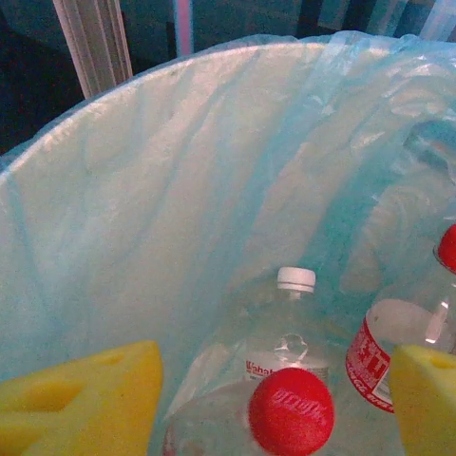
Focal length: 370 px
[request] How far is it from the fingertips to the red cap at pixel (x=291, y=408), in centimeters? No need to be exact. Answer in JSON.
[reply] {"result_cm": 5}
